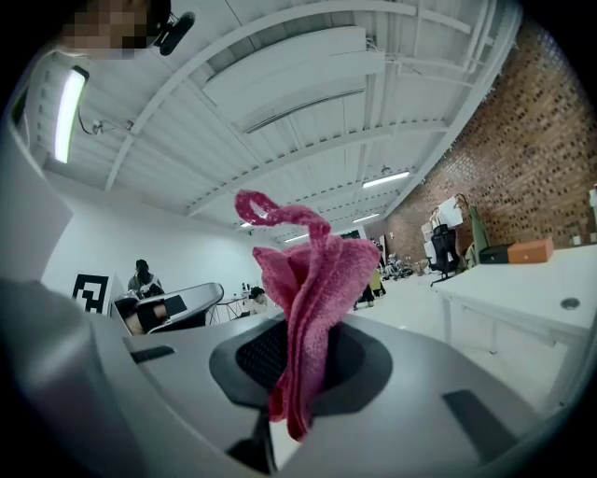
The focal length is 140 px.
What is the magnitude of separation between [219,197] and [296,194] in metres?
1.88

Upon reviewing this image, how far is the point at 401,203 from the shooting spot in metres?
4.42

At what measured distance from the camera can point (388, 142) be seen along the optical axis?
215.1cm

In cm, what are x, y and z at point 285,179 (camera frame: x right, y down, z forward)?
(-35.0, -126.8, 287.5)

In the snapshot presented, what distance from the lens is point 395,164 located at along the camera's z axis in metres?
2.90

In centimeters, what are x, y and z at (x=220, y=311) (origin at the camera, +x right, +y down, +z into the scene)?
(-195.0, 174.3, 285.6)

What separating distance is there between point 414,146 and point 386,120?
1222 millimetres

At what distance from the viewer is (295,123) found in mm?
1622

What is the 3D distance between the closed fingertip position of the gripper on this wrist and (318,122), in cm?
232.3

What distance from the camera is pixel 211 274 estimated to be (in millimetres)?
3086

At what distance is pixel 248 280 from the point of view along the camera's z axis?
14.126 feet

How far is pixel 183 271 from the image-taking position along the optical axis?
7.876ft

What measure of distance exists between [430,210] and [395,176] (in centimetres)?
145.0

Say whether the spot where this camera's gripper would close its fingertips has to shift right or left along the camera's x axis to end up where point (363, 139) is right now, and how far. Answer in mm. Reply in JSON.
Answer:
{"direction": "right", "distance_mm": 989}

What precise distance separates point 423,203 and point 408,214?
43.32 inches

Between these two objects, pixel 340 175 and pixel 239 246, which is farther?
pixel 239 246

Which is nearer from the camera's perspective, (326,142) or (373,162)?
(326,142)

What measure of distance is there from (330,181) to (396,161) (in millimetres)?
1745

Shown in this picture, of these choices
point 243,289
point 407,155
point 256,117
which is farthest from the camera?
point 243,289

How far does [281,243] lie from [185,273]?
4.03 m

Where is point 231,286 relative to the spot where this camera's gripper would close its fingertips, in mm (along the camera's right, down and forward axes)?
(-1966, 1284, 3473)

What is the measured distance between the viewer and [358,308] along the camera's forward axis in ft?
8.44

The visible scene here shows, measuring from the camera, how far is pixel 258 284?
186.57 inches

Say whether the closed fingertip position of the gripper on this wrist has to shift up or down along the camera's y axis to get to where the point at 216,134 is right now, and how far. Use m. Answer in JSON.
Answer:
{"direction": "up", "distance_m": 1.443}

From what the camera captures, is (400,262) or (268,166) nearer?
(268,166)

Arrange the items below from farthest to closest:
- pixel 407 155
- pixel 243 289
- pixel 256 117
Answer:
pixel 243 289
pixel 407 155
pixel 256 117

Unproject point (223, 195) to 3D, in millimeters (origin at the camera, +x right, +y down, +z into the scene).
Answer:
(-1562, -853, 2504)
